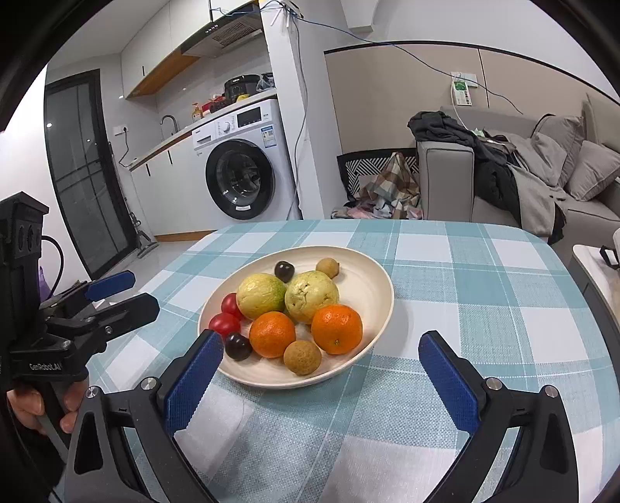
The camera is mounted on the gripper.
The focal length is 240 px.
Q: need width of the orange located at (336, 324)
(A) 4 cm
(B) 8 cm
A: A
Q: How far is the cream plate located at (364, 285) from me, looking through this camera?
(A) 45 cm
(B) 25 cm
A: B
